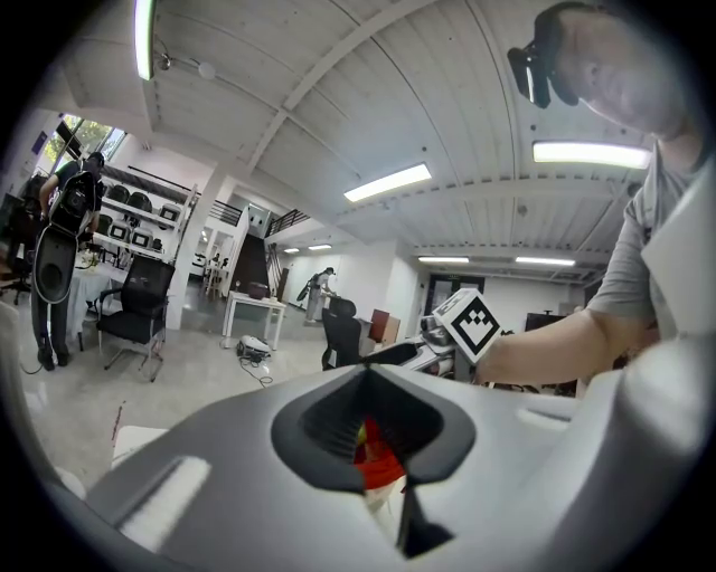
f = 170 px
### Would you say the spot at (212, 230) sits under 200 centimetres away from the camera?
nope

### Would you say the spot at (276, 190) sits under 100 centimetres away from the camera?
nope

### Would you say the spot at (417, 251) sits under 600 centimetres away from the camera?
yep

### Would you say the spot at (363, 171) sits under 500 centimetres away from the camera?
yep

